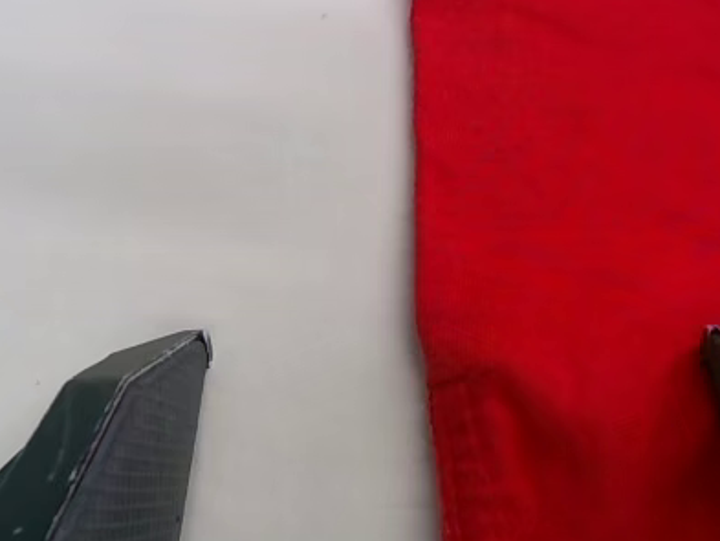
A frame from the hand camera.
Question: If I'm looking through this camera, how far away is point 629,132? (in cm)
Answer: 11.3 centimeters

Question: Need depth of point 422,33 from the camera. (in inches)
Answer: 5.4 inches

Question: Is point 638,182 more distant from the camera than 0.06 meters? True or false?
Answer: true

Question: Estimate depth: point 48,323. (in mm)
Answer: 111 millimeters

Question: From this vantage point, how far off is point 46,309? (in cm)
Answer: 11.2 centimeters

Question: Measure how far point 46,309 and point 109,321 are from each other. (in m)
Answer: 0.011 meters

